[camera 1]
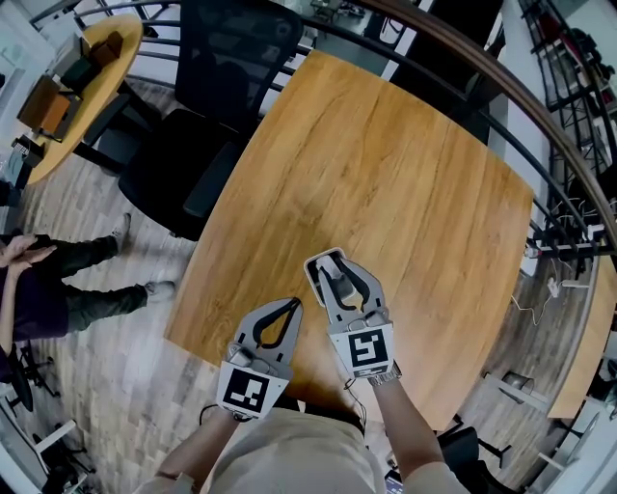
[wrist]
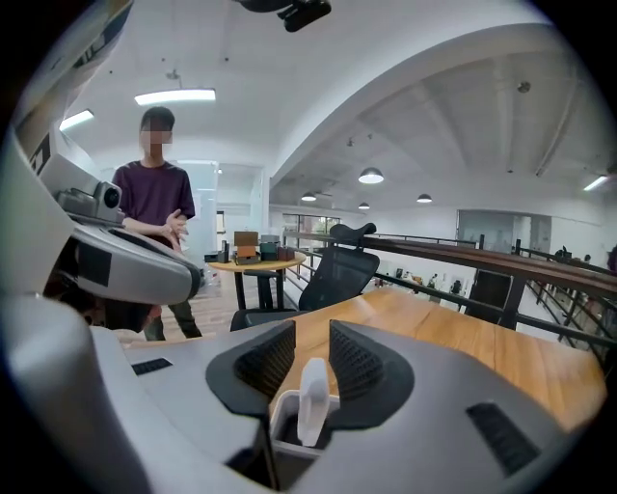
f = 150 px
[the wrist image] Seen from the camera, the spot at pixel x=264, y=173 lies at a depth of 2.72 m.
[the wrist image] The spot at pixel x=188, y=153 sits 2.03 m from the camera.
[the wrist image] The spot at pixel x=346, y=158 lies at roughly 3.86 m from the camera.
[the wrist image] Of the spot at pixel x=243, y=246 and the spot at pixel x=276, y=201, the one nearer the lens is the spot at pixel x=243, y=246.
